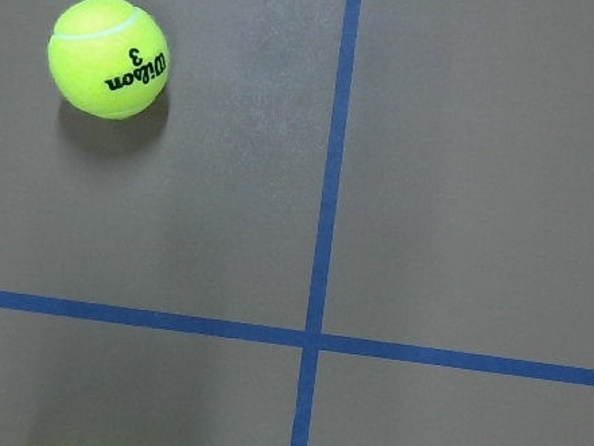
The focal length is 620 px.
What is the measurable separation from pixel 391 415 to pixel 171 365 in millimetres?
137

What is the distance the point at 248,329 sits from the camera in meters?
0.379

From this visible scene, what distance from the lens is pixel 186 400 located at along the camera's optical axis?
0.367 metres

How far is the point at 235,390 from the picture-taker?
370 mm

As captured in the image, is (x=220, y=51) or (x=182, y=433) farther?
(x=220, y=51)

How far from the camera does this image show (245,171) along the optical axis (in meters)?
0.402

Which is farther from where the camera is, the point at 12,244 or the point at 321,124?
the point at 321,124

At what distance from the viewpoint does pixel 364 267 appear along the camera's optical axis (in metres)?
0.394

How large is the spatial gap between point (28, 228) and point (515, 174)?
1.031 ft

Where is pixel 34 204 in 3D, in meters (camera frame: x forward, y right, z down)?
(0.386, -0.164, -0.012)

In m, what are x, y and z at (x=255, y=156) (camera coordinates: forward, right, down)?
(0.404, -0.027, -0.043)

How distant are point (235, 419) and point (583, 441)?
21.5cm

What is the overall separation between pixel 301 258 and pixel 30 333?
0.171 m

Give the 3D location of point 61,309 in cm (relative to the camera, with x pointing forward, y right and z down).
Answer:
(37.3, -14.4, 5.3)

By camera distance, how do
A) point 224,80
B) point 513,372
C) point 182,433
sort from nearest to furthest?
point 182,433 → point 513,372 → point 224,80

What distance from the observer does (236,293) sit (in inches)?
15.11

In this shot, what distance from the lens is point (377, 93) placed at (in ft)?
1.383

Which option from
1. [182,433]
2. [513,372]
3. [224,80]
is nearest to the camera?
[182,433]

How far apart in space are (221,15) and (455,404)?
0.968 feet

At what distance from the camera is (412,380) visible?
0.380m

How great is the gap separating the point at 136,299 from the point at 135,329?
18 millimetres

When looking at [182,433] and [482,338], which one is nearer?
[182,433]

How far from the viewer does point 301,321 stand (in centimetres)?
38.3
